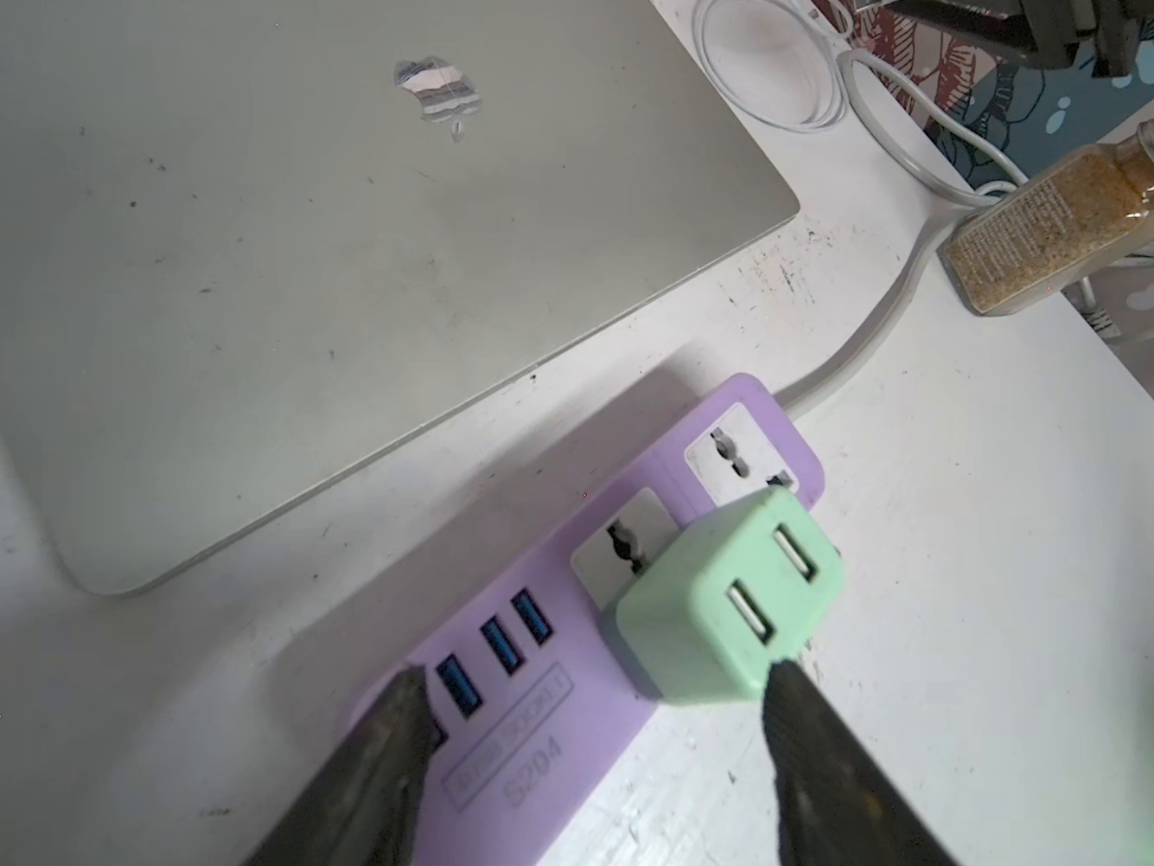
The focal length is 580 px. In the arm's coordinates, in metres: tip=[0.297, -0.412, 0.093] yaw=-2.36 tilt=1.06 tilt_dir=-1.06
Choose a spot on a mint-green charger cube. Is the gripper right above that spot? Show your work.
Mint-green charger cube: at (724, 606)
Where the gripper would land: (505, 699)
Gap right in the image ≈ 0.030 m
Gap up in the image ≈ 0.014 m
Image right, in the arm's axes = (cos(yaw), sin(yaw)) = (cos(-2.36), sin(-2.36)) = (-0.710, -0.704)
Image up, in the arm's axes = (-sin(yaw), cos(yaw)) = (0.704, -0.710)
Move = gap right · image right + gap up · image up = 0.030 · (-0.710, -0.704) + 0.014 · (0.704, -0.710) = (-0.011, -0.031) m
New position = tip + move = (0.297, -0.412) + (-0.011, -0.031) = (0.286, -0.443) m
Length of the move = √((-0.011)² + (-0.031)²) = 0.033 m
Lined up (within 0.02 m)? 0.033 ≥ 0.02, so no
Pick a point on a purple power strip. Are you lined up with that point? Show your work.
Purple power strip: at (522, 757)
Where the gripper would land: (505, 699)
Gap right in the image ≈ 0.005 m
Gap up in the image ≈ -0.011 m
Image right, in the arm's axes = (cos(yaw), sin(yaw)) = (cos(-2.36), sin(-2.36)) = (-0.710, -0.704)
Image up, in the arm's axes = (-sin(yaw), cos(yaw)) = (0.704, -0.710)
Move = gap right · image right + gap up · image up = 0.005 · (-0.710, -0.704) + (-0.011) · (0.704, -0.710) = (-0.011, 0.004) m
New position = tip + move = (0.297, -0.412) + (-0.011, 0.004) = (0.286, -0.408) m
Length of the move = √((-0.011)² + 0.004²) = 0.012 m
Lined up (within 0.02 m)? 0.012 < 0.02, so yes
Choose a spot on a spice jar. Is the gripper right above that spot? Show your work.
Spice jar: at (1099, 206)
Where the gripper would land: (505, 699)
Gap right in the image ≈ 0.272 m
Gap up in the image ≈ 0.199 m
Image right, in the arm's axes = (cos(yaw), sin(yaw)) = (cos(-2.36), sin(-2.36)) = (-0.710, -0.704)
Image up, in the arm's axes = (-sin(yaw), cos(yaw)) = (0.704, -0.710)
Move = gap right · image right + gap up · image up = 0.272 · (-0.710, -0.704) + 0.199 · (0.704, -0.710) = (-0.053, -0.333) m
New position = tip + move = (0.297, -0.412) + (-0.053, -0.333) = (0.244, -0.745) m
Length of the move = √((-0.053)² + (-0.333)²) = 0.337 m
Lined up (within 0.02 m)? 0.337 ≥ 0.02, so no
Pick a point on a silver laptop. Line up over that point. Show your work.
Silver laptop: at (292, 151)
Where the gripper would land: (505, 699)
Gap right in the image ≈ -0.077 m
Gap up in the image ≈ 0.144 m
Image right, in the arm's axes = (cos(yaw), sin(yaw)) = (cos(-2.36), sin(-2.36)) = (-0.710, -0.704)
Image up, in the arm's axes = (-sin(yaw), cos(yaw)) = (0.704, -0.710)
Move = gap right · image right + gap up · image up = -0.077 · (-0.710, -0.704) + 0.144 · (0.704, -0.710) = (0.156, -0.048) m
New position = tip + move = (0.297, -0.412) + (0.156, -0.048) = (0.453, -0.460) m
Length of the move = √(0.156² + (-0.048)²) = 0.163 m
Lined up already (within 0.02 m)? 0.163 ≥ 0.02, so no
